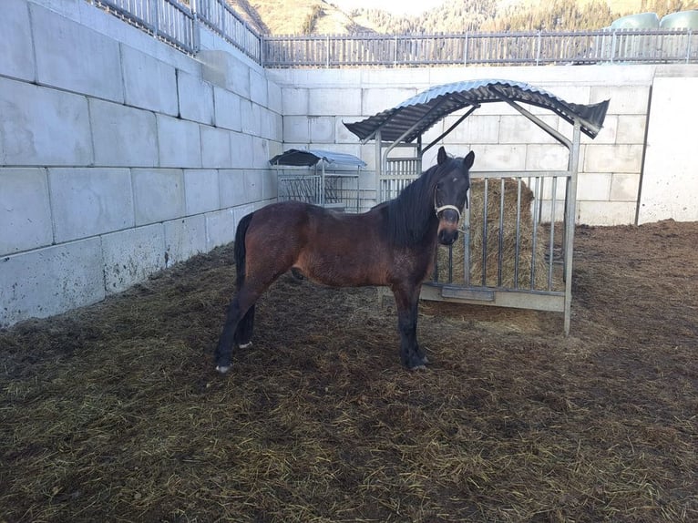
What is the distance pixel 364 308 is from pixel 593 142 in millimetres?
8640

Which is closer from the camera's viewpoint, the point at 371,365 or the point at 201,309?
the point at 371,365

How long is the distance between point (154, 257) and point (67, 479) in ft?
13.6

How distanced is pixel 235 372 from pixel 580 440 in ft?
7.79

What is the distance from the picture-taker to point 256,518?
193cm

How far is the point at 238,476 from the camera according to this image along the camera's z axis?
2182mm

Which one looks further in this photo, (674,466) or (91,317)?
(91,317)

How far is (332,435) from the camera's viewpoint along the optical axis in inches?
100

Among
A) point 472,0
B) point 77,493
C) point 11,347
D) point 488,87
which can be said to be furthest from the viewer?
point 472,0

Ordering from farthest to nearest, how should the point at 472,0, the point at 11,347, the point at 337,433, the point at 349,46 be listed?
the point at 472,0
the point at 349,46
the point at 11,347
the point at 337,433

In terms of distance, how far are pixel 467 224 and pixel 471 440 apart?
243 cm

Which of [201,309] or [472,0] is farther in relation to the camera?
[472,0]

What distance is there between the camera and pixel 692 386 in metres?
3.21

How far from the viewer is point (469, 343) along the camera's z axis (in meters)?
4.01

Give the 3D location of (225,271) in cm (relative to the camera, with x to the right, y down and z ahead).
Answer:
(-177, 14, 624)

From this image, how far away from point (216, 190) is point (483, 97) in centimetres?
483

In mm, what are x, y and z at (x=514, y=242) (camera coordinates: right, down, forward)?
(1815, -205, 4777)

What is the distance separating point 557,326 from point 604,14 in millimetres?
16667

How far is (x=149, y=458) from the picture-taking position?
2312 millimetres

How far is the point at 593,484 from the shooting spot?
217 centimetres

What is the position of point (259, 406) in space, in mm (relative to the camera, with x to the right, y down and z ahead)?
(-590, 956, 2863)

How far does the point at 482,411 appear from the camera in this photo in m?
2.84

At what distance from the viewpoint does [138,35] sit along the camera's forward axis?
18.9ft
